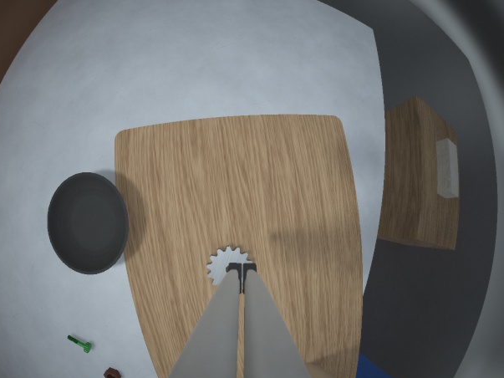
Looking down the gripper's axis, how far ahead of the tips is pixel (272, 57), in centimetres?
For the fingertips to be even with pixel (272, 57), the arm must advance 14.4 centimetres.
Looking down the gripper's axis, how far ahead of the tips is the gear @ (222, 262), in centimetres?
For the fingertips to be even with the gear @ (222, 262), the arm must advance 6.3 centimetres.
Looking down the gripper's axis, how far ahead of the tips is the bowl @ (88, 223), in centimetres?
For the fingertips to be even with the bowl @ (88, 223), the arm must advance 5.1 centimetres.
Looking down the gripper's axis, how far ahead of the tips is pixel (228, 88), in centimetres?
For the fingertips to be even with pixel (228, 88), the arm must advance 12.0 centimetres.
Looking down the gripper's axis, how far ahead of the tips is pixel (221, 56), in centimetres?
For the fingertips to be even with pixel (221, 56), the arm must advance 13.0 centimetres.
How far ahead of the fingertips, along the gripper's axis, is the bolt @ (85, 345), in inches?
Moving straight along its axis, the tool tip reaches the level of the bolt @ (85, 345) after 0.2 inches.
